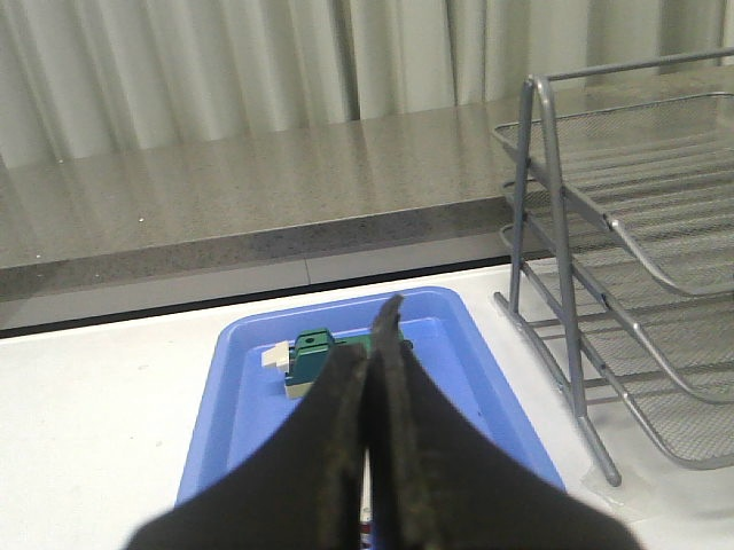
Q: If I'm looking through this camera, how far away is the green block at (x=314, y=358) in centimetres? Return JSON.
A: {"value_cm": 50.6}
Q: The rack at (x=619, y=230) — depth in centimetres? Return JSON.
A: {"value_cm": 34.6}
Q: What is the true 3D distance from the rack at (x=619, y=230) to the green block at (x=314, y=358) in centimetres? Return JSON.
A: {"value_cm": 28.0}
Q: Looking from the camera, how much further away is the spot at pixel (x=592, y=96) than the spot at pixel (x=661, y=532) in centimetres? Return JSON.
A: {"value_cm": 72.4}
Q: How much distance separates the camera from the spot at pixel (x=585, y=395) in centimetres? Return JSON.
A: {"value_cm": 48.5}
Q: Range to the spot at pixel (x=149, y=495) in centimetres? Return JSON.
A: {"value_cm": 44.5}
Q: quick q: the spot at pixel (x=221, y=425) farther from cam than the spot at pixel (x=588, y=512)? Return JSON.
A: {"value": true}
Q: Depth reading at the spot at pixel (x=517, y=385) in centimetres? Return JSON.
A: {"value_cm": 51.0}
